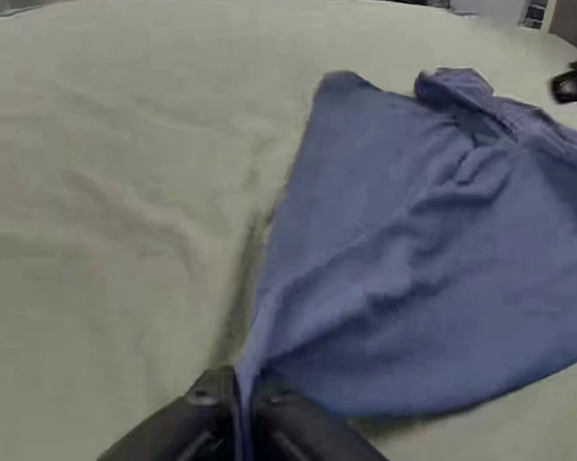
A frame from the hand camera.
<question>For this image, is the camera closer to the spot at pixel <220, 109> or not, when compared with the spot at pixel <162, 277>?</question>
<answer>nope</answer>
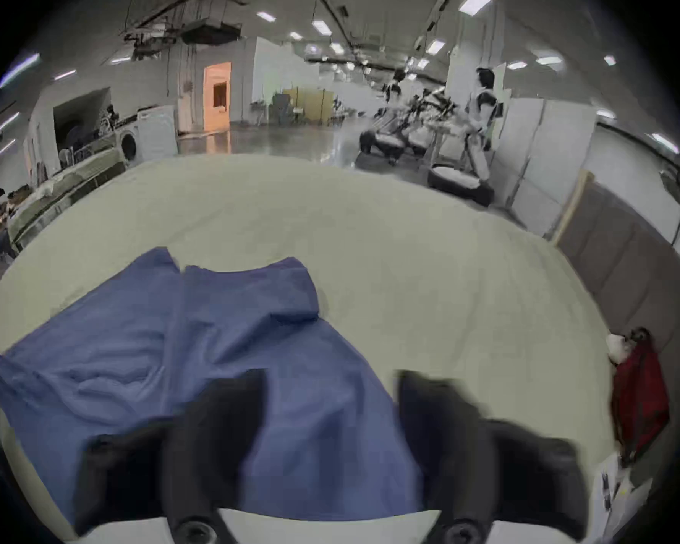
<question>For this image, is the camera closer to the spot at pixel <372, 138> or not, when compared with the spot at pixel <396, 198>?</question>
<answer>nope</answer>
